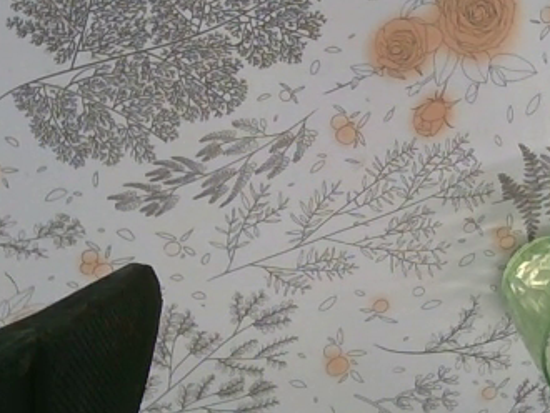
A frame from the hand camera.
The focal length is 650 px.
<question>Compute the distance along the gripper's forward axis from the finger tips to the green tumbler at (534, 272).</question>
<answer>10 cm</answer>
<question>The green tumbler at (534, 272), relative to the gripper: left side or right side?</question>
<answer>Right</answer>
